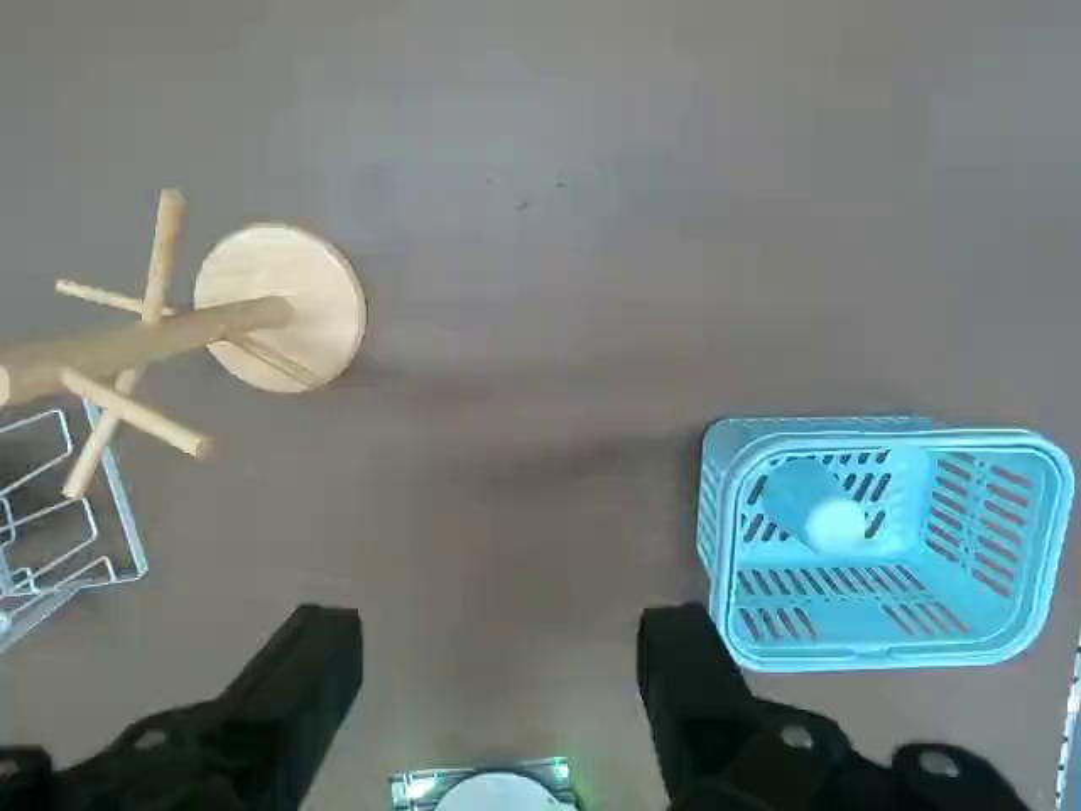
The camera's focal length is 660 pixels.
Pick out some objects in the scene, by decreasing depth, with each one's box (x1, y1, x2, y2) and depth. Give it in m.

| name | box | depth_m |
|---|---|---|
| white wire dish rack | [0, 399, 147, 652] | 0.638 |
| blue plastic basket | [698, 417, 1074, 672] | 0.615 |
| white round object | [194, 225, 367, 392] | 0.580 |
| white round object | [804, 497, 865, 552] | 0.570 |
| wooden mug tree | [0, 189, 367, 498] | 0.565 |

